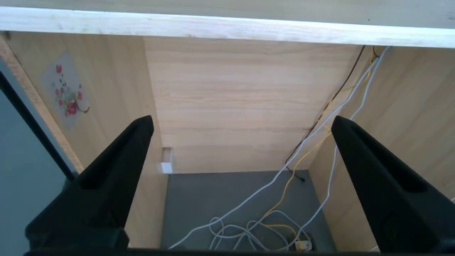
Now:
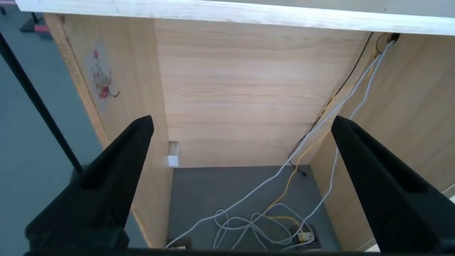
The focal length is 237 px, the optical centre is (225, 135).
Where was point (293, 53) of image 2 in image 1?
[287, 58]
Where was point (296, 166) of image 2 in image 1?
[293, 172]
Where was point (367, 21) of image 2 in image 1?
[348, 33]
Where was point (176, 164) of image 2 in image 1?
[170, 171]
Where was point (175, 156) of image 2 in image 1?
[168, 163]
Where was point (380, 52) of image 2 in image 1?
[378, 55]
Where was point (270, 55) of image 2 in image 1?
[263, 60]
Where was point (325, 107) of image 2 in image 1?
[322, 111]
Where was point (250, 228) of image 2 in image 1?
[246, 236]
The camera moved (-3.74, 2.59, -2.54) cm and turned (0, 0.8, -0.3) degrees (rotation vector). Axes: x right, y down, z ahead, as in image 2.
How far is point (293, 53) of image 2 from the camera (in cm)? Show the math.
Same point in image 1: (287, 58)
Lens distortion: small
Corrected for the turn = (287, 58) rotated by (0, -0.8, 0.3) degrees = (284, 59)
Shift in x = 284 - 293 = -9 px, too small to triangulate
Depth by eye ≈ 79.3 cm
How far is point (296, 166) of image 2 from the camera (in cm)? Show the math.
Same point in image 1: (293, 172)
Lens distortion: small
Corrected for the turn = (293, 172) rotated by (0, -0.8, 0.3) degrees = (289, 172)
Shift in x = 289 - 296 = -7 px, too small to triangulate
Depth by eye ≈ 125.9 cm
